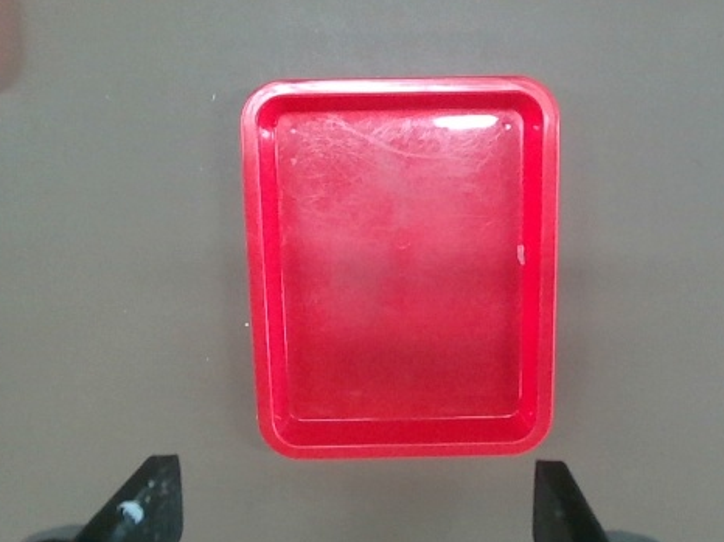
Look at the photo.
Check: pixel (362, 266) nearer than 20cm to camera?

no

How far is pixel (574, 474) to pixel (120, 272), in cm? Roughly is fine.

47cm

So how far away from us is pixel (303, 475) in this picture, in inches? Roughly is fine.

23in

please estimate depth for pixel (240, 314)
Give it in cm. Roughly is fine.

57cm

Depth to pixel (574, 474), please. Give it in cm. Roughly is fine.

57cm

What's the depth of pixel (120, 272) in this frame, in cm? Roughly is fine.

57cm

